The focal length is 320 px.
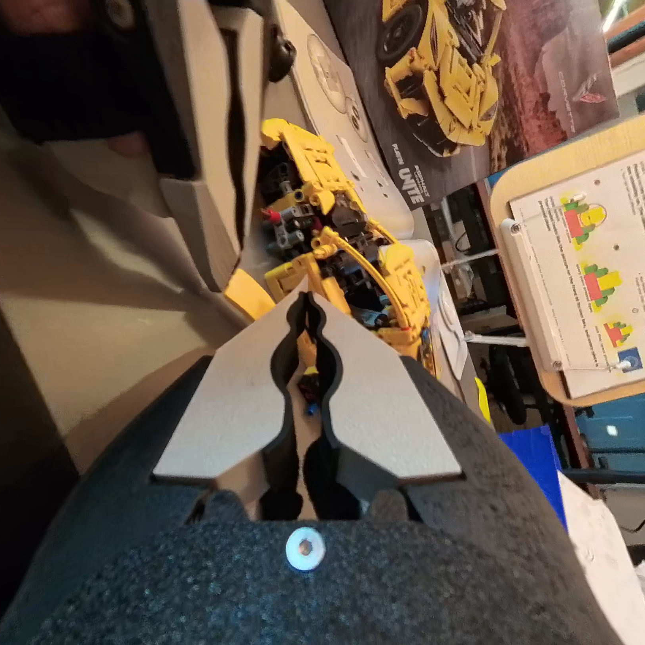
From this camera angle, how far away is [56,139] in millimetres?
89

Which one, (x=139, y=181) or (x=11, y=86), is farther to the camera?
(x=139, y=181)

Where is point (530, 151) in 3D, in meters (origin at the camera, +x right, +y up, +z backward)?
(0.273, 0.225, -0.437)

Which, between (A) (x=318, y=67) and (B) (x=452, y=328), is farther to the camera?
(B) (x=452, y=328)

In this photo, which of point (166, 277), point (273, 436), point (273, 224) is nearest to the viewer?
point (273, 436)

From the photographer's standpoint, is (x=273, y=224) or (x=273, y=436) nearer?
(x=273, y=436)

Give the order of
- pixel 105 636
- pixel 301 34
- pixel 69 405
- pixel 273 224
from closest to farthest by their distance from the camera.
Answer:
1. pixel 105 636
2. pixel 69 405
3. pixel 273 224
4. pixel 301 34

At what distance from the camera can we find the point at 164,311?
5.60 inches

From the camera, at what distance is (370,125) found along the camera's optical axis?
1.597 feet

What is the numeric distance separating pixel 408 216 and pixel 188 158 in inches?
15.60

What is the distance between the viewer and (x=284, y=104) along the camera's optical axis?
28.6 cm

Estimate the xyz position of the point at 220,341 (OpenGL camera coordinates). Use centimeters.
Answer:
(-5.4, -1.0, -16.4)

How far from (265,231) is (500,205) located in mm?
362

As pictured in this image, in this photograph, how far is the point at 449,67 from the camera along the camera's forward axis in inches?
16.95

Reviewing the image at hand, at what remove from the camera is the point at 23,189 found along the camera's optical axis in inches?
4.32

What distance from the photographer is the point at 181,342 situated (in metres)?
0.146

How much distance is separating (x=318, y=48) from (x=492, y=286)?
5.241ft

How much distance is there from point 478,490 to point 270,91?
31.8 centimetres

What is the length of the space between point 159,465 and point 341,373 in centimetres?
4.9

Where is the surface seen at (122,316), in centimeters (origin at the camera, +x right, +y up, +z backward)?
(-8.2, 0.2, -12.7)

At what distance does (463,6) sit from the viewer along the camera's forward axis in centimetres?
40.2

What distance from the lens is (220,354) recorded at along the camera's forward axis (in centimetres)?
9.5

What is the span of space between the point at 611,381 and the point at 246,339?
54.2 cm
